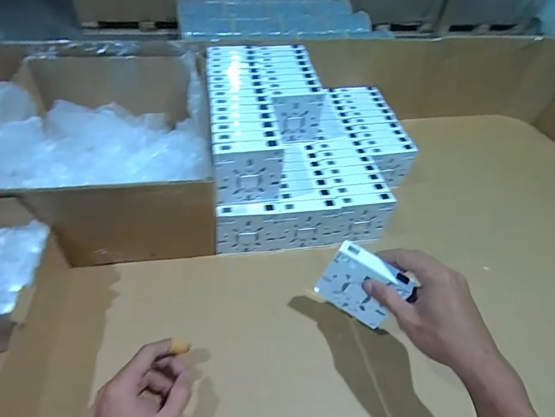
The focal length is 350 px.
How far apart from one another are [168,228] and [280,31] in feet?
7.904

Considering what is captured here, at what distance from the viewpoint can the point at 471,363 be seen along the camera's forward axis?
0.308 meters

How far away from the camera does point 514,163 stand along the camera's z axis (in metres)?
0.829

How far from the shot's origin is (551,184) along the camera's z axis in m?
0.788

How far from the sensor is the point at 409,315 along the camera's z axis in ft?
1.140

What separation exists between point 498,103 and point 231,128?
2.321ft

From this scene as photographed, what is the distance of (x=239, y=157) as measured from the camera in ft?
1.405

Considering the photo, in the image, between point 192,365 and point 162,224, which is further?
point 162,224

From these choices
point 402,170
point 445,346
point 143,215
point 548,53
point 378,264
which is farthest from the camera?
point 548,53

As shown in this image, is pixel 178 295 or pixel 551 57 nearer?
pixel 178 295

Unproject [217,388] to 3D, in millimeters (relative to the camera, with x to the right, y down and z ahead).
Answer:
(-68, 203, 391)

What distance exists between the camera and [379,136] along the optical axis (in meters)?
0.627

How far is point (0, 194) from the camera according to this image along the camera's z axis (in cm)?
35.3

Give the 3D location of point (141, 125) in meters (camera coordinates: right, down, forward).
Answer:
(-0.251, -0.153, 0.624)

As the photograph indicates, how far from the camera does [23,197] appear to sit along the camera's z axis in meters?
0.371

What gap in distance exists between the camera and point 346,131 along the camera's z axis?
2.075 ft

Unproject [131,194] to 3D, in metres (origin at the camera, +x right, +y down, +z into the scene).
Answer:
(-0.181, -0.018, 0.419)

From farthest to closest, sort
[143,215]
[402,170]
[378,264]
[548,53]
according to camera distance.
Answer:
[548,53]
[402,170]
[143,215]
[378,264]

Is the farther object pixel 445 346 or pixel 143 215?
pixel 143 215

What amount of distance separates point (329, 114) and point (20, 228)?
0.523m

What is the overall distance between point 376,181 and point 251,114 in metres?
0.217

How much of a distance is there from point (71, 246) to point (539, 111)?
98.9cm

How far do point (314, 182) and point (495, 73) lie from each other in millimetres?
580
